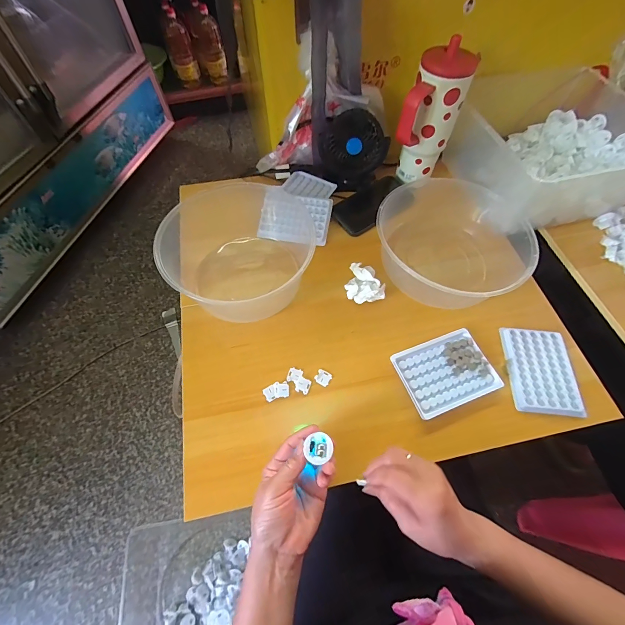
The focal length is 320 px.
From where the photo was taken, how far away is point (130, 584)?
0.77 meters

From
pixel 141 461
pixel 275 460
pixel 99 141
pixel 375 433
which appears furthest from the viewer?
pixel 99 141

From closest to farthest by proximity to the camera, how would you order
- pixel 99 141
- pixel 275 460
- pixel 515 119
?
pixel 275 460
pixel 515 119
pixel 99 141

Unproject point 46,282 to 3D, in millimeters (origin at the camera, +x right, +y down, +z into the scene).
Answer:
(-1038, -117, 1245)

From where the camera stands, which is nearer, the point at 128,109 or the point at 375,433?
the point at 375,433

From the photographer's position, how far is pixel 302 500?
1.171ft

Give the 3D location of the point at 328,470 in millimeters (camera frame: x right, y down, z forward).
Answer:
(18, 171, 345)

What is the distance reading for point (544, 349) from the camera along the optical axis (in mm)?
488

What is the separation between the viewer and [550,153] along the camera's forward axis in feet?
2.08

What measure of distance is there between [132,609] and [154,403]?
1.609 feet

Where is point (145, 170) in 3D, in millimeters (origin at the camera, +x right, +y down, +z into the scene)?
(-818, -695, 1564)

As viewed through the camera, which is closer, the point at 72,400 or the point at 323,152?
the point at 323,152

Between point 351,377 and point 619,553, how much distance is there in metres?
0.63

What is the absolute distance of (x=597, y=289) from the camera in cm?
55.6

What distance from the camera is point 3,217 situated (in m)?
1.01

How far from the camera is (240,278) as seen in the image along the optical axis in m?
0.56

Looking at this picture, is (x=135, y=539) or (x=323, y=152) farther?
(x=135, y=539)

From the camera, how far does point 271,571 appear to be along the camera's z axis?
1.050 feet

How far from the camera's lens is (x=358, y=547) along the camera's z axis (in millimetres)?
394

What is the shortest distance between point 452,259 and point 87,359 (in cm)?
117.3

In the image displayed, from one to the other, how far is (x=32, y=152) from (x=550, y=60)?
1463 mm

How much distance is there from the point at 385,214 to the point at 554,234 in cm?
35.5

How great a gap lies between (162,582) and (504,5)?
149.1 cm
